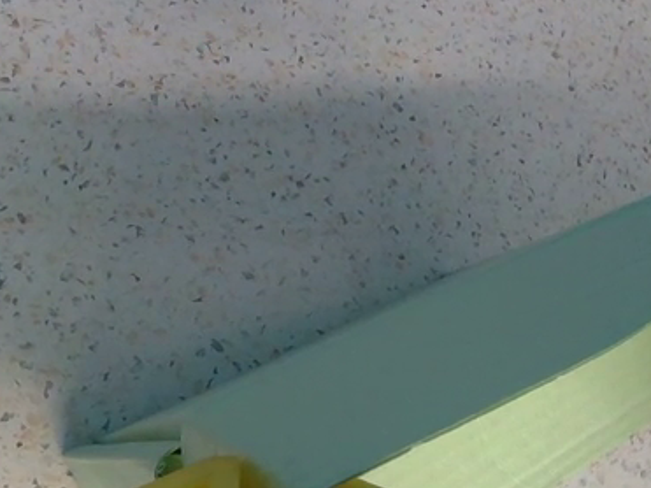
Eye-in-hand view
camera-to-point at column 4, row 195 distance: 199 mm
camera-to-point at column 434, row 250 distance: 273 mm
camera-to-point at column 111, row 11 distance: 229 mm
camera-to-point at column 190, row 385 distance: 214 mm
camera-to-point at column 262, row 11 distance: 259 mm
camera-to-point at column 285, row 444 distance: 96 mm
